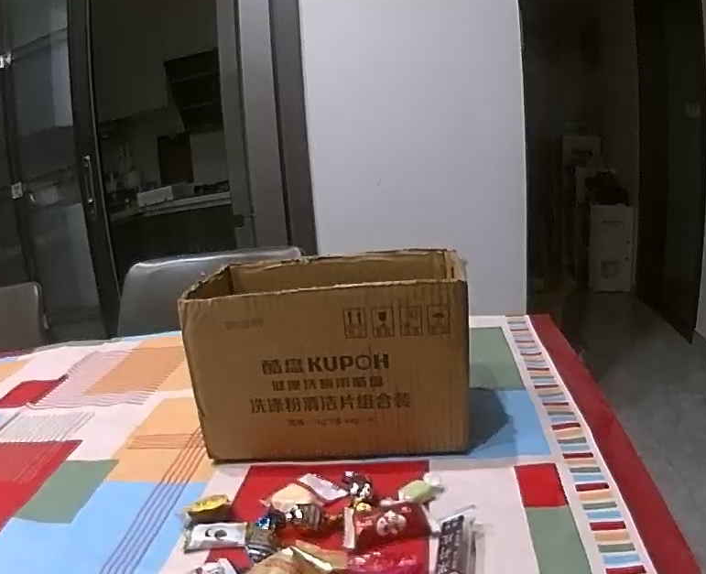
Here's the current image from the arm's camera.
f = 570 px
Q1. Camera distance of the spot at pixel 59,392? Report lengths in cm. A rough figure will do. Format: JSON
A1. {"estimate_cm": 71}

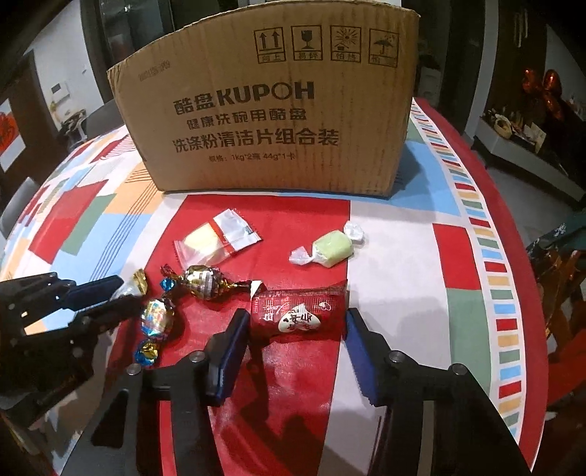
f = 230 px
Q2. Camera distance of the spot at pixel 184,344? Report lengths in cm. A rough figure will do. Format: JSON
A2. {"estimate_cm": 12}

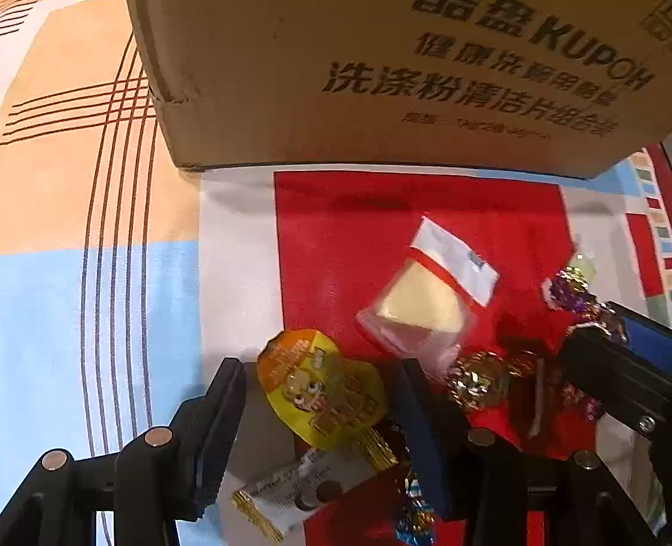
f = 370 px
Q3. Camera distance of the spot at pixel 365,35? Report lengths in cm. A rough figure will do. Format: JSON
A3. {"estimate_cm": 8}

